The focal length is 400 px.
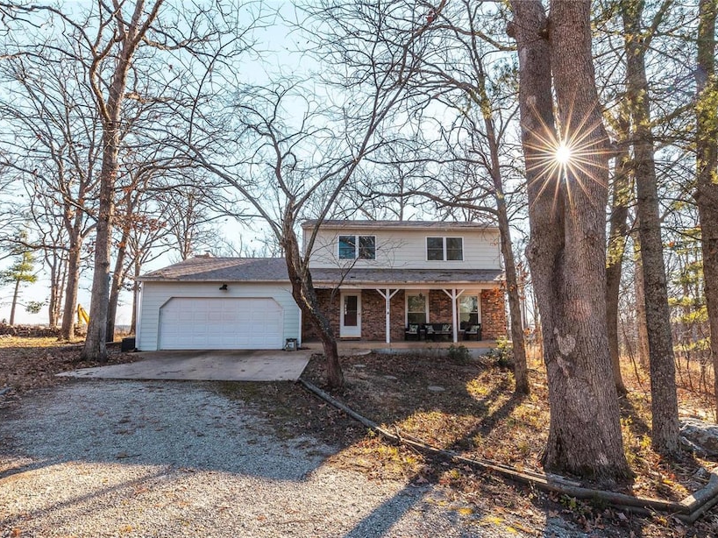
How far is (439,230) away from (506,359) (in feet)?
18.4

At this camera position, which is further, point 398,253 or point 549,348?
point 398,253

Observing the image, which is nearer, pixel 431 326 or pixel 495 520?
pixel 495 520

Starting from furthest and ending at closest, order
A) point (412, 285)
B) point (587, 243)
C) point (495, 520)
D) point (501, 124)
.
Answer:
point (412, 285)
point (501, 124)
point (587, 243)
point (495, 520)

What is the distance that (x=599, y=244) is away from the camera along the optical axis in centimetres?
419

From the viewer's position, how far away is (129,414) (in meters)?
6.09

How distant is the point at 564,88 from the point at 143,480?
5.97 meters

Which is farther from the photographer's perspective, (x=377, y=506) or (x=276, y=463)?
(x=276, y=463)

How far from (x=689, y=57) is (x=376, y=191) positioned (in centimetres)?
515

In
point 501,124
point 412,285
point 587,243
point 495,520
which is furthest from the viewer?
point 412,285

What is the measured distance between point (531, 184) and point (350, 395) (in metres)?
4.96

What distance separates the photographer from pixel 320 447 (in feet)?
16.7

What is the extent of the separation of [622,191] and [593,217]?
2.97 m

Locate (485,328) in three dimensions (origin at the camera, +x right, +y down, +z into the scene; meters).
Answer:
(4.74, 2.22, 14.82)

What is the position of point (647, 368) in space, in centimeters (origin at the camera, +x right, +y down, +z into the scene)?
(1051, 362, 1428)

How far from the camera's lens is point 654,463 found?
5097 mm

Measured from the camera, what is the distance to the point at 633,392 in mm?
10236

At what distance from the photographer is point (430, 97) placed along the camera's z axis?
23.6 ft

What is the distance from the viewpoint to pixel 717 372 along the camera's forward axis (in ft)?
22.3

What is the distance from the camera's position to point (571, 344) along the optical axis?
13.7 feet

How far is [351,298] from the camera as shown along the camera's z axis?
14.8m

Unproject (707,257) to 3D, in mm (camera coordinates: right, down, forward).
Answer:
(6060, -205, 6784)

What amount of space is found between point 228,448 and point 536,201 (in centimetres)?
476
